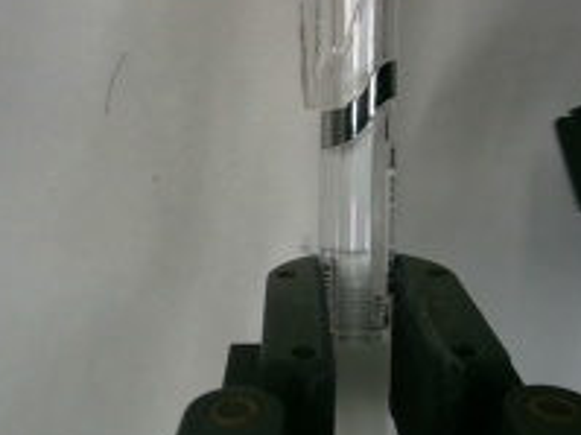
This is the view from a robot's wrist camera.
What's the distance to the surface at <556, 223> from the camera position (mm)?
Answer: 157
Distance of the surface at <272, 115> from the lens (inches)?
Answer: 6.0
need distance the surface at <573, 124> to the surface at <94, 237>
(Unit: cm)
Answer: 10.8
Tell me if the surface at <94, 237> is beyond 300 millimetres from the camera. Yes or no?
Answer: no
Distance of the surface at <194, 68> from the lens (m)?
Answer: 0.152
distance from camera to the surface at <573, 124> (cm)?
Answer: 12.4
